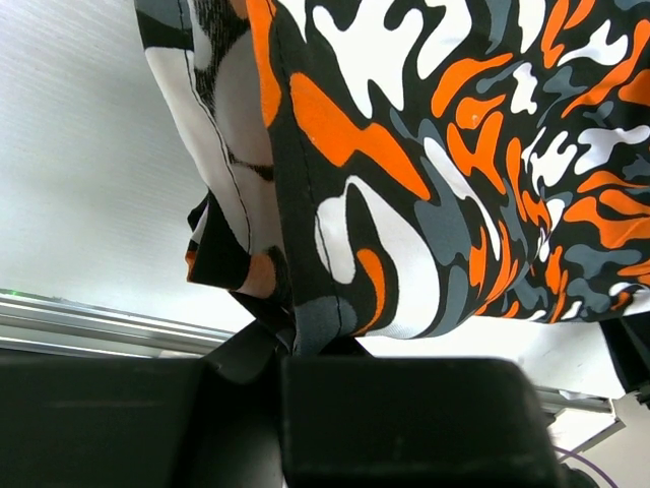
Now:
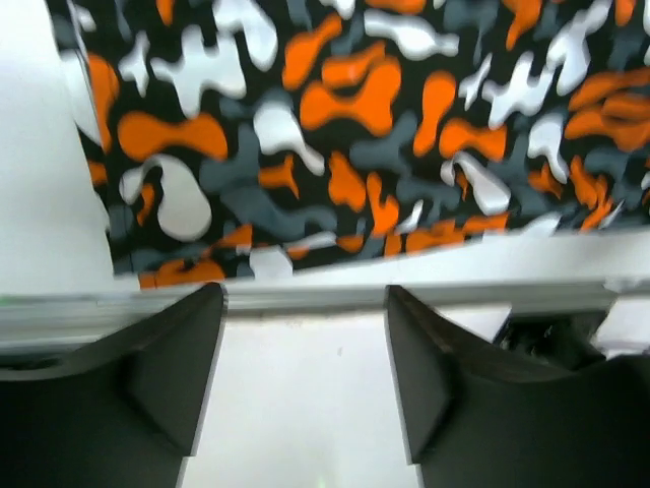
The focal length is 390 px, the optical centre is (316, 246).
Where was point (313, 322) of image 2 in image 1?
hidden
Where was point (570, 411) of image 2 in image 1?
on the gripper
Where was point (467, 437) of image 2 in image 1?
on the gripper
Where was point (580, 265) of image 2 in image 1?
[551, 373]
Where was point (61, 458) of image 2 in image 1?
on the gripper
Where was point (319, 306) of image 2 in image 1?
hidden
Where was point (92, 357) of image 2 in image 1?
on the gripper
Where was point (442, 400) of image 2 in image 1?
on the gripper
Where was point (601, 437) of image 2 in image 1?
on the gripper
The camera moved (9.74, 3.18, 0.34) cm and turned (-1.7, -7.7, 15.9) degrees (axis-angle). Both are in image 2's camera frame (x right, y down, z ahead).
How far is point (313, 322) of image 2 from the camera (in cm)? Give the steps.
Match in image 1: hidden, so can't triangulate
Depth: about 36.2 cm
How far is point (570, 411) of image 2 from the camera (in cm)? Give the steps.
Match in image 1: it moves with the camera, so can't triangulate
Depth: about 4.3 cm
